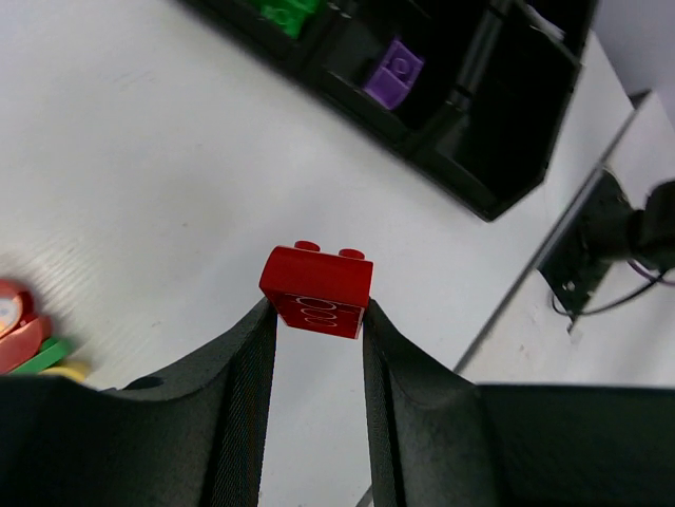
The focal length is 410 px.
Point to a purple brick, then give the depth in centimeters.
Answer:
(392, 72), 36.2 centimeters

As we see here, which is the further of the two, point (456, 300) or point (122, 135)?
point (456, 300)

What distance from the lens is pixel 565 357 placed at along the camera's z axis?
513mm

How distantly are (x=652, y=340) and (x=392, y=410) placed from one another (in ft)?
2.33

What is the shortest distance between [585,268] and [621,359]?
16.3 centimetres

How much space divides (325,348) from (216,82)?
0.24 meters

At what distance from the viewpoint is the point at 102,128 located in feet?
0.97

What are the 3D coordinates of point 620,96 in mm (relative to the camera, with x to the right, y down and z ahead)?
(415, -233, 595)

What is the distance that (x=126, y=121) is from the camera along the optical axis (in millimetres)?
303

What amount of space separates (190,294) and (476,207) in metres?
0.28

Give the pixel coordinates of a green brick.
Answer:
(286, 14)

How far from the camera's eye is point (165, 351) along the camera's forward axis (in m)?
0.31

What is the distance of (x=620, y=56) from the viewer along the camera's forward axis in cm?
60.6

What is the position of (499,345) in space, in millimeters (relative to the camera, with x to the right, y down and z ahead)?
(180, 99, 453)

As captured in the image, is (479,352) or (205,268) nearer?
(205,268)

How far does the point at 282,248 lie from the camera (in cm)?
12.8

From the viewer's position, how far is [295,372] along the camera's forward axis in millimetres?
351

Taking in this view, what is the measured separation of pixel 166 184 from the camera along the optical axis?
1.028ft
